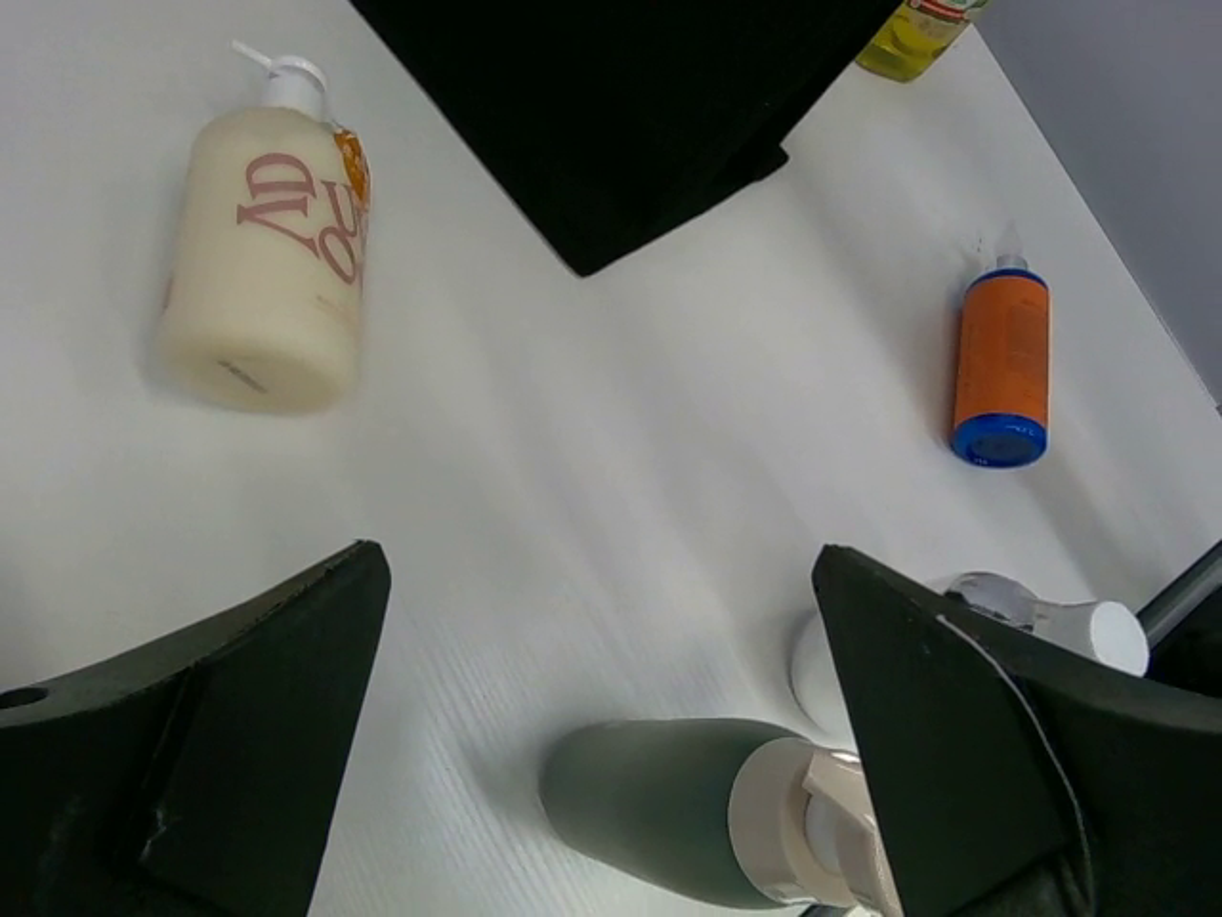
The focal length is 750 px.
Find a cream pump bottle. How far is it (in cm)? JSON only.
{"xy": [260, 319], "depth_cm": 28.6}
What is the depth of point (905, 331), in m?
0.529
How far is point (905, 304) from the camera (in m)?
0.538
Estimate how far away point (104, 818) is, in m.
0.068
